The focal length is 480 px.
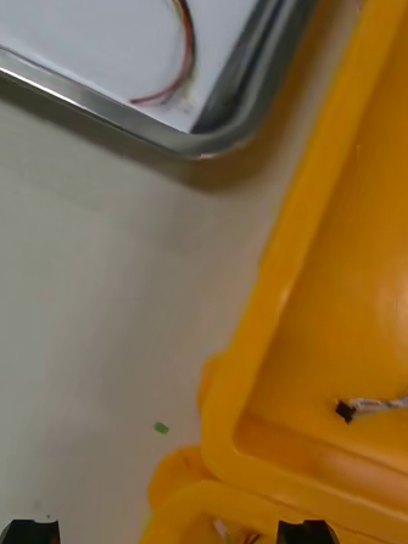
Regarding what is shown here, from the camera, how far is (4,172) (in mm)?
254

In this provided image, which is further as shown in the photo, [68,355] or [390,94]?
[390,94]

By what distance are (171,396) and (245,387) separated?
0.239 ft

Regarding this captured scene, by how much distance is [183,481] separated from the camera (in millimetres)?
245

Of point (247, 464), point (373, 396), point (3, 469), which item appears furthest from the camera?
point (373, 396)

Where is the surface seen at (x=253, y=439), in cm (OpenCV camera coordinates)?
(2.5, 8.3, 23.4)

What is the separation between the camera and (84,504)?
0.834ft

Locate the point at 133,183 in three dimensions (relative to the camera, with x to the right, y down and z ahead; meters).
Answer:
(-0.039, -0.048, 0.263)

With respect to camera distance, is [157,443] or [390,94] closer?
[157,443]

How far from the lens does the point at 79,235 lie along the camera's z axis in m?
0.258

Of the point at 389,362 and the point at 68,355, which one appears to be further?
the point at 389,362

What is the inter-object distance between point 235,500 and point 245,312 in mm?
81

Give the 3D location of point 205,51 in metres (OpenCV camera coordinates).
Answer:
(0.000, -0.118, 0.266)

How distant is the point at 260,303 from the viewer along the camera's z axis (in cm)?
20.3

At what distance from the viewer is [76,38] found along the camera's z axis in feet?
0.848

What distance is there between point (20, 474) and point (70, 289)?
0.346 ft

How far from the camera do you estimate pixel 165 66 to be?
0.864 ft

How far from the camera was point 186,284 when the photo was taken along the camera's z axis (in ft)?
0.869

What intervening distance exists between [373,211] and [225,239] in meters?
0.085

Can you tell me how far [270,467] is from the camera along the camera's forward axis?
20.3cm

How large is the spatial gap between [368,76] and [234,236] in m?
0.100

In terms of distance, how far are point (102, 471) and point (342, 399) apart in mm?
140

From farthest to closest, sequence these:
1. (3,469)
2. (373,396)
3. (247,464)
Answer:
(373,396), (3,469), (247,464)
